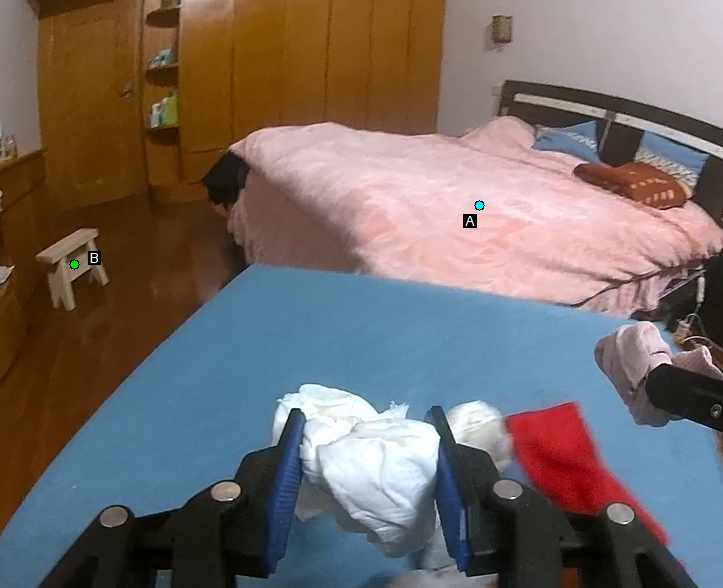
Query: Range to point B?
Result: 1.34 m
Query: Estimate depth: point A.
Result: 0.70 m
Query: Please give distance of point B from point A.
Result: 1.61 m
